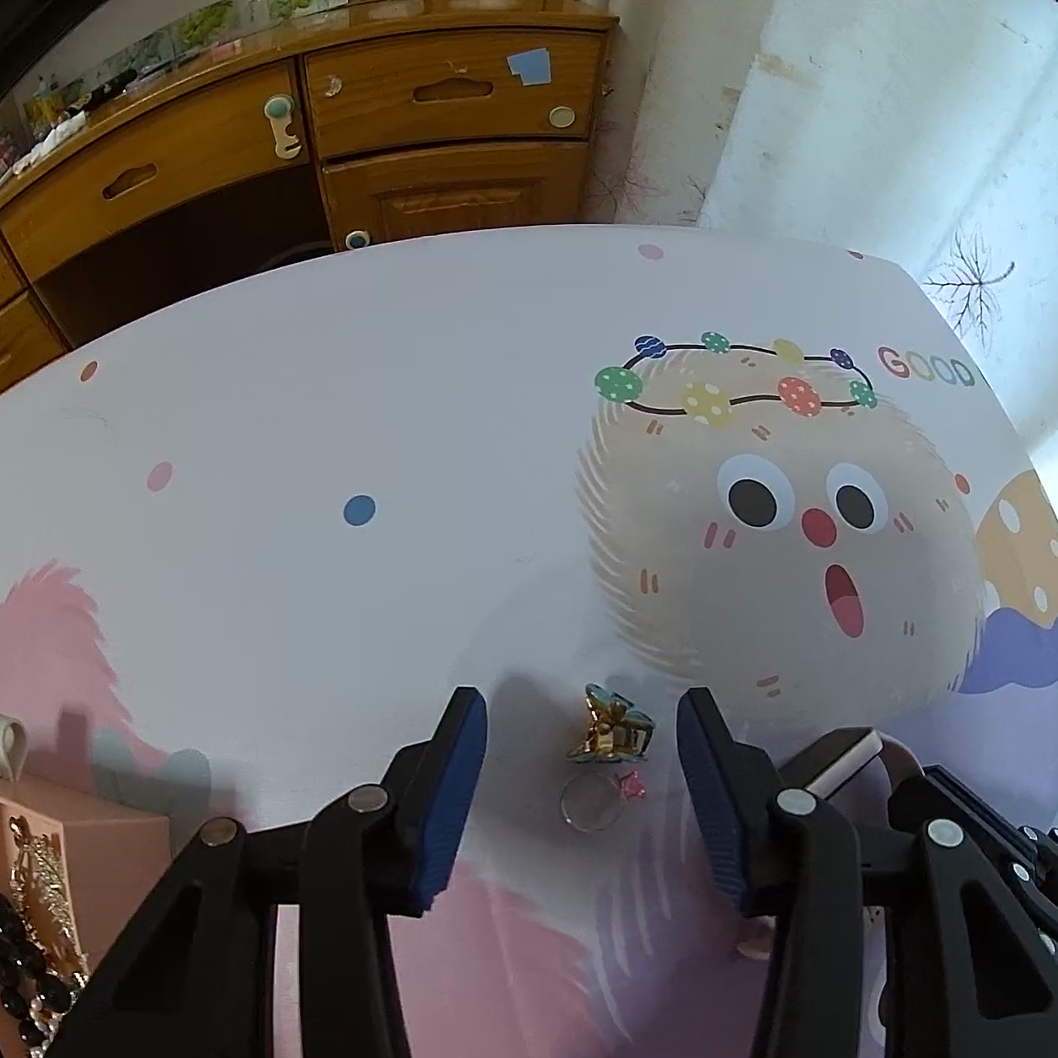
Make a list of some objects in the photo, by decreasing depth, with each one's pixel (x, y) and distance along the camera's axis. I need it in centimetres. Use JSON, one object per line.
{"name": "ring with pink gem", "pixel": [593, 800], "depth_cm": 13.0}
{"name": "gold hair claw clip", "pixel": [617, 732], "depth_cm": 12.3}

